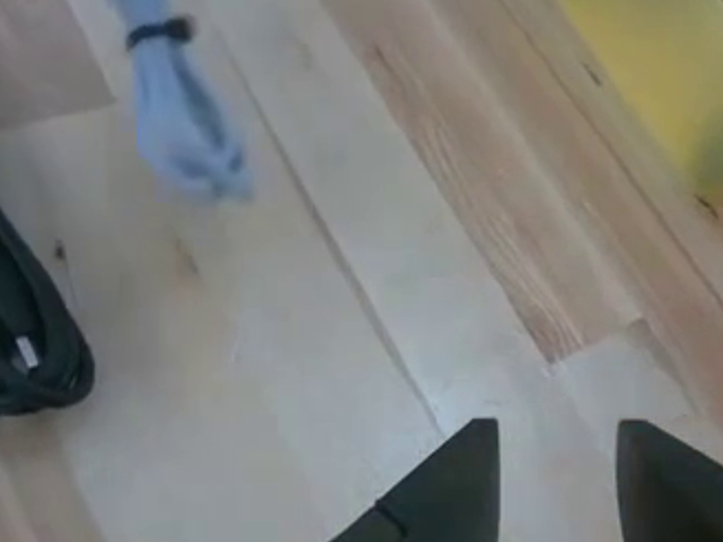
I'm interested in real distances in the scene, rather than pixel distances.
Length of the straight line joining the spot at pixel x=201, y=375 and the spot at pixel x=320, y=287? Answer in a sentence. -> Taking depth into account, the spot at pixel x=201, y=375 and the spot at pixel x=320, y=287 are 4.6 centimeters apart.
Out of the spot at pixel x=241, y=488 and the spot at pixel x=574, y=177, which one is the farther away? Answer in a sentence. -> Looking at the spot at pixel x=241, y=488 and the spot at pixel x=574, y=177, the one further back is the spot at pixel x=574, y=177.
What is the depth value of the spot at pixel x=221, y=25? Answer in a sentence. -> Measured from the camera, the spot at pixel x=221, y=25 is 28.9 centimeters away.
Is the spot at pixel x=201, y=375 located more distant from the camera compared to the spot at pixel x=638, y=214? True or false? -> false
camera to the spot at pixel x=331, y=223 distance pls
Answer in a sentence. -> The distance from the camera to the spot at pixel x=331, y=223 is 25.1 centimeters.
